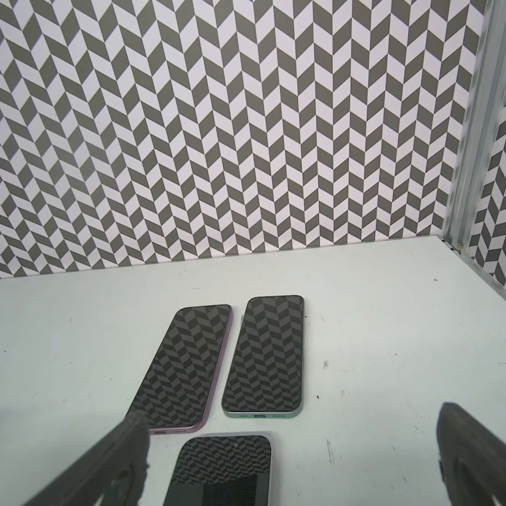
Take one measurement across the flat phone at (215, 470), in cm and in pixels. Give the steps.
Actual size ≈ 7.2 cm
Edge pixels: (173, 470), (270, 470)
Size in pixels = 270 − 173 = 97 px
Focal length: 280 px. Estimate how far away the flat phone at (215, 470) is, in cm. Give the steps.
Distance = focal length × actual size / size in pixels = 280 × 7.2 / 97 = 20.8 cm
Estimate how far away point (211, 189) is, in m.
0.451
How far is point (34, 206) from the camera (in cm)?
45.6
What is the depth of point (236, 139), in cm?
41.8
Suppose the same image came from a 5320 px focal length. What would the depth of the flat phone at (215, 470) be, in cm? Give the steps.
Distance = focal length × actual size / size in pixels = 5320 × 7.2 / 97 = 394.9 cm
